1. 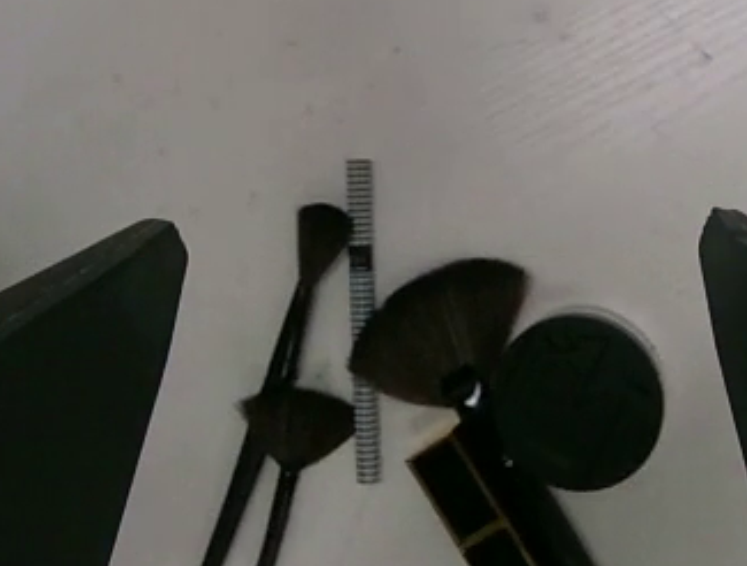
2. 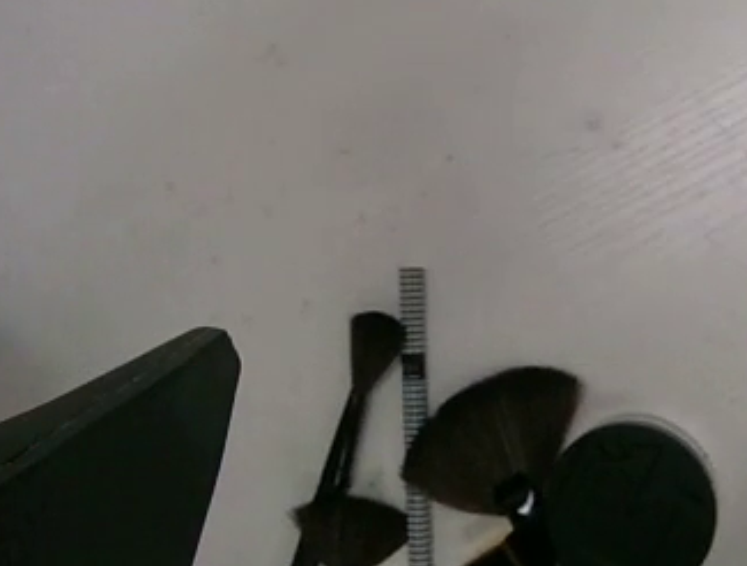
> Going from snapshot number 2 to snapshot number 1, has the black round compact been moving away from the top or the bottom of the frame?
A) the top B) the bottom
B
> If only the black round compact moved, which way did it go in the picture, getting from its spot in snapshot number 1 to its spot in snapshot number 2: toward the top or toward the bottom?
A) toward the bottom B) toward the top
A
